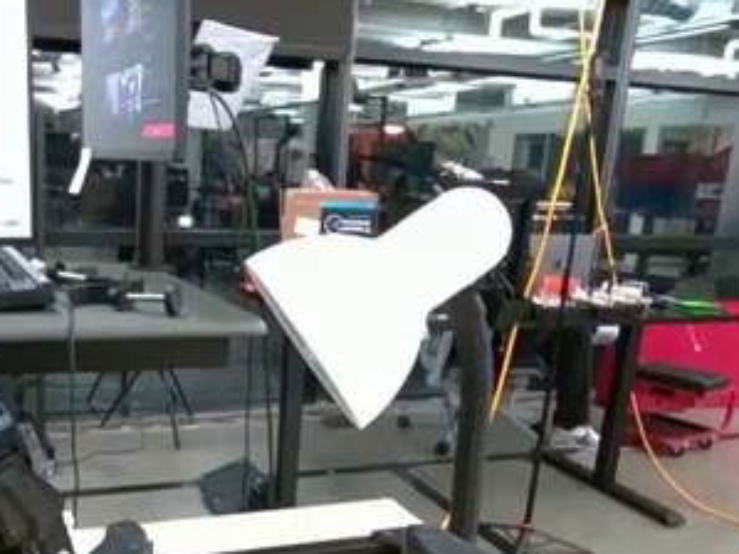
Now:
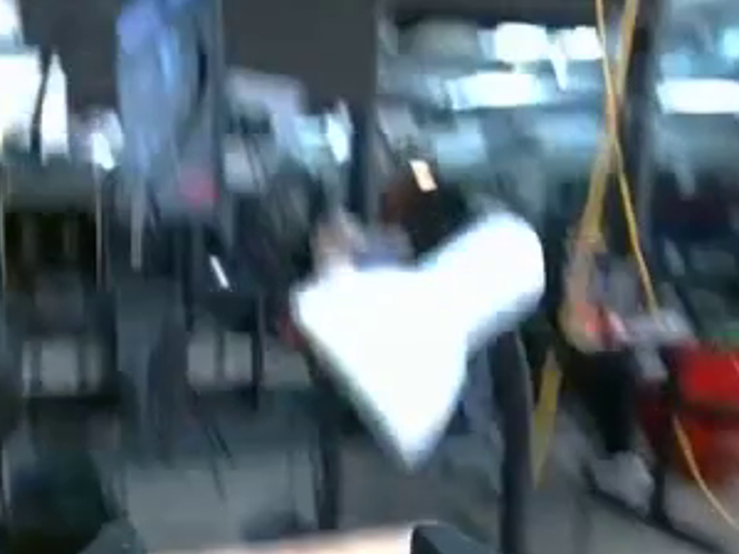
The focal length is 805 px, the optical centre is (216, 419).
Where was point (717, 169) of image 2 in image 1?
[684, 134]
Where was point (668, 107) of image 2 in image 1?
[639, 67]
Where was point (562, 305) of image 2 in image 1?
[523, 265]
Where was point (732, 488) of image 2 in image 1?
[677, 453]
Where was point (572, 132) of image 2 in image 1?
[544, 86]
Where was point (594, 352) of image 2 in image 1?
[554, 314]
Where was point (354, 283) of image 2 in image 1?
[318, 249]
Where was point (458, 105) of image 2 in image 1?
[432, 54]
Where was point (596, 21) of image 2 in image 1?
out of view
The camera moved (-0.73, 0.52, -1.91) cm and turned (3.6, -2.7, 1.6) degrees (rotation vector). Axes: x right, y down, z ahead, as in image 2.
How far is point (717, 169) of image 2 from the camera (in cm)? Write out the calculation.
In image 1: (684, 134)
Lens distortion: small
Without the rotation = (684, 134) rotated by (-3.6, 2.7, -1.6) degrees = (718, 169)
Disparity in x = 718 − 717 = 1 px, too small to triangulate
Depth ≈ 416.9 cm
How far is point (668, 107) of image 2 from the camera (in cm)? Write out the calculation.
In image 1: (639, 67)
Lens distortion: small
Without the rotation = (639, 67) rotated by (-3.6, 2.7, -1.6) degrees = (667, 106)
Disparity in x = 667 − 668 = -1 px, too small to triangulate
Depth ≈ 398.0 cm
